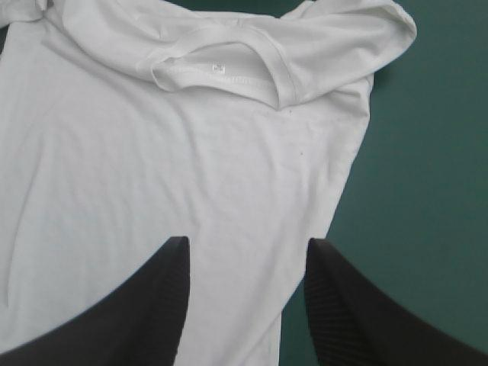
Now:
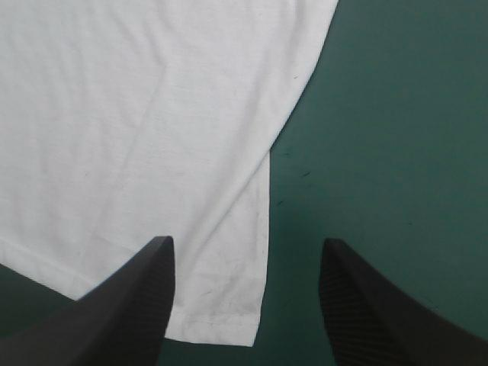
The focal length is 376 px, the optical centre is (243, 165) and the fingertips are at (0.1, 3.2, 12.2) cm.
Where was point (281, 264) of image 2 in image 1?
out of view
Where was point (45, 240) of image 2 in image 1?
out of view
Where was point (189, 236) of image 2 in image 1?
out of view
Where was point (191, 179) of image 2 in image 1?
[213, 330]
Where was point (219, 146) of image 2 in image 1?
[239, 303]
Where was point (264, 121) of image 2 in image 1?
[278, 285]
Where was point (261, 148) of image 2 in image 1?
[275, 309]
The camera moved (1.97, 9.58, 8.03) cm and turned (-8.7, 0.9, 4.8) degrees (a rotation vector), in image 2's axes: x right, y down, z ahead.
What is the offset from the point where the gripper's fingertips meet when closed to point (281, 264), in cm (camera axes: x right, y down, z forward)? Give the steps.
Match in image 1: out of view, so can't triangulate
Depth ≈ 30.2 cm
Right of the camera = (x - centre x) * depth / focal length = (281 - 243) * 30.2 / 376 = 3.1 cm
Down from the camera = (y - centre y) * depth / focal length = (264 - 165) * 30.2 / 376 = 8.0 cm
From the fingertips = (right, down, depth) - fingertips = (3.1, 8.0, 30.2) - (0.1, 3.2, 12.2) = (3.0, 4.8, 18.0) cm
Between the fingers? no
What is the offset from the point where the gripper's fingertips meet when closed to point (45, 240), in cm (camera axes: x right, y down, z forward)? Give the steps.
Match in image 1: out of view, so can't triangulate
Depth ≈ 31.9 cm
Right of the camera ≈ -16.6 cm
Down from the camera ≈ 6.3 cm
From the fingertips = (right, down, depth) - fingertips = (-16.6, 6.3, 31.9) - (0.1, 3.2, 12.2) = (-16.7, 3.1, 19.7) cm
Between the fingers? no
